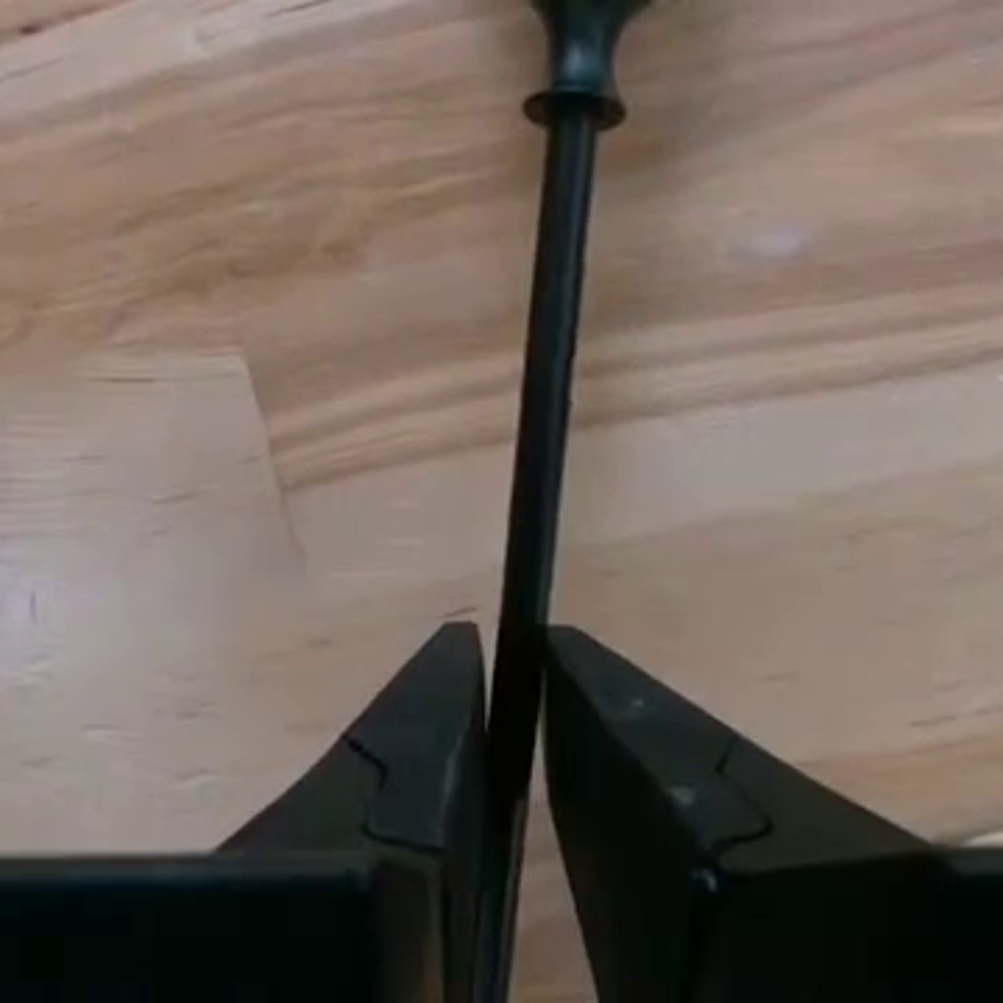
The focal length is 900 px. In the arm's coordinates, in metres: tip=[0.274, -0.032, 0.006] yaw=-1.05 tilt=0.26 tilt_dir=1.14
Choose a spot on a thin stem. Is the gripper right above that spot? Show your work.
Thin stem: pixel (525, 544)
Going straight down, the gripper lands at: (534, 613)
Gap right in the picture ~ 0.000 m
Gap up in the picture ~ 0.015 m
Picture right, in the arm's axes = (cos(yaw), sin(yaw)) = (cos(-1.05), sin(-1.05)) = (0.498, -0.867)
Picture up, in the arm's axes = (-sin(yaw), cos(yaw)) = (0.867, 0.498)
Move = gap right * picture right + gap up * picture up = 0.000 * (0.498, -0.867) + 0.015 * (0.867, 0.498) = (0.013, 0.007) m
Goal = tip + move = (0.274, -0.032) + (0.013, 0.007) = (0.287, -0.025) m
Length of the move = sqrt(0.013**2 + 0.007**2) = 0.015 m
Lined up (within 0.02 m)? 0.015 < 0.02, so yes
